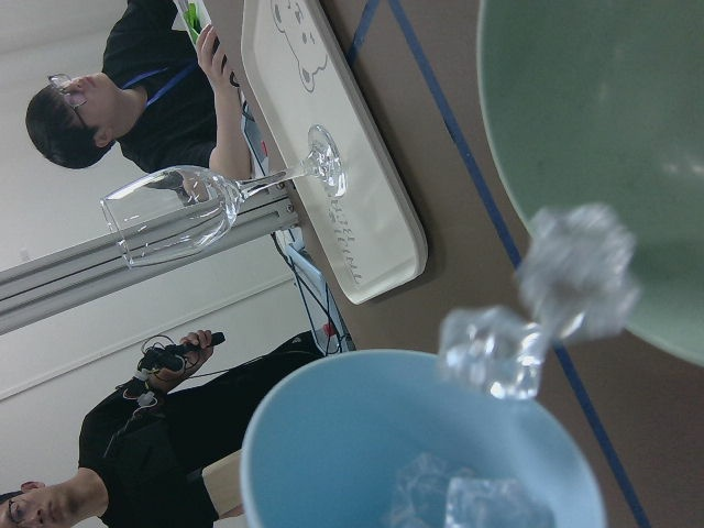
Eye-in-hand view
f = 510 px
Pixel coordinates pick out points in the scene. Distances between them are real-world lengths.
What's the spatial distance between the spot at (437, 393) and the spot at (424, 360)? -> Around 1.3 cm.
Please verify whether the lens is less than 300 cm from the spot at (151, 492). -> yes
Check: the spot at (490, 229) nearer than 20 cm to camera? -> no
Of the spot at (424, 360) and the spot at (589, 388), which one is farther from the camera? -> The spot at (589, 388) is further.
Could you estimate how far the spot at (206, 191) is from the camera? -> Somewhere near 42.3 cm.
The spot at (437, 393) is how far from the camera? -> About 19.0 cm.
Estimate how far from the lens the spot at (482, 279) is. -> Somewhere near 32.0 cm.
